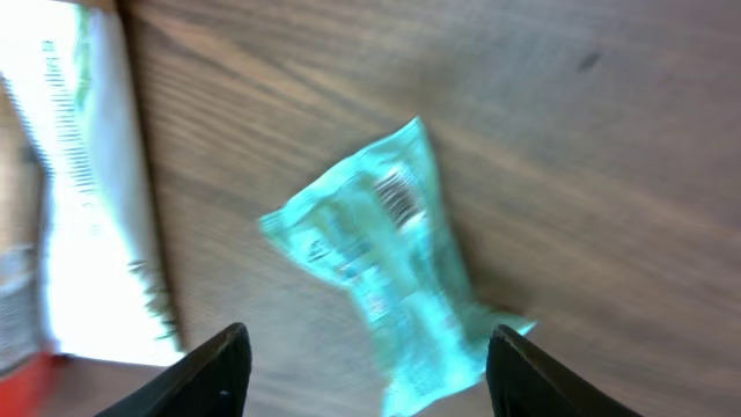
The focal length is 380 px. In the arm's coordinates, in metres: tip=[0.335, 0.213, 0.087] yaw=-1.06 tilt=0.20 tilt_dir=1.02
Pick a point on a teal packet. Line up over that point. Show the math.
Teal packet: at (361, 229)
Where the gripper would land: (385, 239)
Gap right in the picture ≈ -0.011 m
Gap up in the picture ≈ 0.004 m
Picture right, in the arm's axes = (cos(yaw), sin(yaw)) = (cos(-1.06), sin(-1.06)) = (0.489, -0.872)
Picture up, in the arm's axes = (-sin(yaw), cos(yaw)) = (0.872, 0.489)
Move = gap right × picture right + gap up × picture up = -0.011 × (0.489, -0.872) + 0.004 × (0.872, 0.489) = (-0.002, 0.012) m
New position = tip + move = (0.335, 0.213) + (-0.002, 0.012) = (0.333, 0.225) m
Distance to move = √((-0.002)² + 0.012²) = 0.012 m
Lined up before moving (within 0.02 m)? 0.012 < 0.02, so yes
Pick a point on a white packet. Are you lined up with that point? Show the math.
White packet: at (63, 48)
Where the gripper would land: (385, 239)
Gap right in the picture ≈ -0.127 m
Gap up in the picture ≈ 0.080 m
Picture right, in the arm's axes = (cos(yaw), sin(yaw)) = (cos(-1.06), sin(-1.06)) = (0.489, -0.872)
Picture up, in the arm's axes = (-sin(yaw), cos(yaw)) = (0.872, 0.489)
Move = gap right × picture right + gap up × picture up = -0.127 × (0.489, -0.872) + 0.080 × (0.872, 0.489) = (0.008, 0.150) m
New position = tip + move = (0.335, 0.213) + (0.008, 0.150) = (0.343, 0.363) m
Distance to move = √(0.008² + 0.150²) = 0.150 m
Lined up (within 0.02 m)? 0.150 ≥ 0.02, so no
